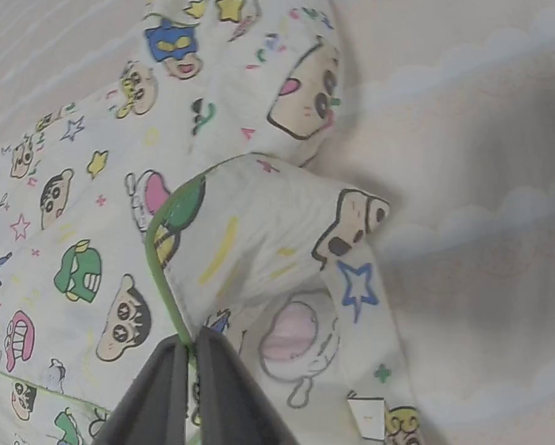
### Estimate how far from the lens pixel (86,375) is. Answer in centimetres.
17.7 cm

### If I drew a straight line from pixel (5,338) to pixel (7,331), how long would it be? Answer in centimetres.
0.7 cm

### What depth does the camera see pixel (111,190) at? Answer in centimetres.
20.1 cm

### What's the spatial distance between pixel (86,375) and pixel (111,190)? Answer in centimetres.
12.9 cm

